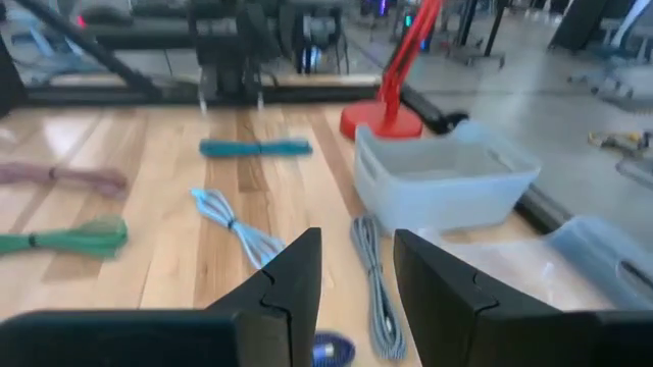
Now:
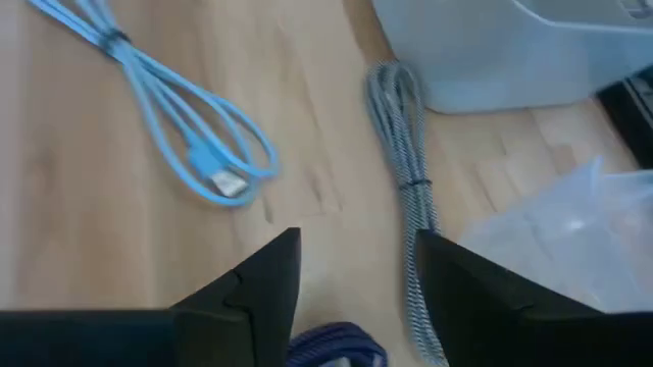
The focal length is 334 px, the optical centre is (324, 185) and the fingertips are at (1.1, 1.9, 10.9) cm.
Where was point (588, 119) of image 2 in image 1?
[513, 228]
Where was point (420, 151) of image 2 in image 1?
[376, 253]
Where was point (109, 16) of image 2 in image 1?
[231, 211]
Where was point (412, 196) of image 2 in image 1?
[372, 275]
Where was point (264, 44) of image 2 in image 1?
[298, 215]
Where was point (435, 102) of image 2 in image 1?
[389, 232]
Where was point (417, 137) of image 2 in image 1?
[375, 247]
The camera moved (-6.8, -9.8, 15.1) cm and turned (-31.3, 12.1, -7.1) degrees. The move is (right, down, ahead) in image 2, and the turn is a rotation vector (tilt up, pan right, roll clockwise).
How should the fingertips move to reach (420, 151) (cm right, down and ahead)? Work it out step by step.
Match in image 1: (376, 253)
Lens distortion: small
With the camera's turn undone = (376, 253) rotated by (31.3, -12.1, 7.1) degrees = (307, 66)
Disparity in x = 307 − 420 = -113 px
Pixels from centre = 307 − 324 = -17 px
Depth = (focal length × move right − pixels from centre × move ahead) / disparity = (334 × (-6.8) − (-17) × 15.1) / (-113) = (-2271.2 − (-256.7)) / (-113) = -2014.5 / (-113) = 17.8 cm
Right of the camera = (x − centre x) × depth / focal length = (420 − 324) × 17.8 / 334 = 5.1 cm
Down from the camera = (y − centre y) × depth / focal length = (151 − 185) × 17.8 / 334 = -1.8 cm
Offset = (right, down, depth) − fingertips = (5.1, -1.8, 17.8) − (1.1, 1.9, 10.9) = (4.0, -3.7, 6.9) cm
If I closed now, would that point be between the fingertips? no
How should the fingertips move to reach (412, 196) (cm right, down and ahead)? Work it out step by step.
Match in image 1: (372, 275)
Lens distortion: small
With the camera's turn undone = (372, 275) rotated by (31.3, -12.1, 7.1) degrees = (300, 88)
Disparity in x = 300 − 412 = -112 px
Pixels from centre = 300 − 324 = -24 px
Depth = (focal length × move right − pixels from centre × move ahead) / disparity = (334 × (-6.8) − (-24) × 15.1) / (-112) = (-2271.2 − (-362.4)) / (-112) = -1908.8 / (-112) = 17.0 cm
Right of the camera = (x − centre x) × depth / focal length = (412 − 324) × 17.0 / 334 = 4.5 cm
Down from the camera = (y − centre y) × depth / focal length = (196 − 185) × 17.0 / 334 = 0.6 cm
Offset = (right, down, depth) − fingertips = (4.5, 0.6, 17.0) − (1.1, 1.9, 10.9) = (3.4, -1.3, 6.1) cm
If I closed now, would that point be between the fingertips? no
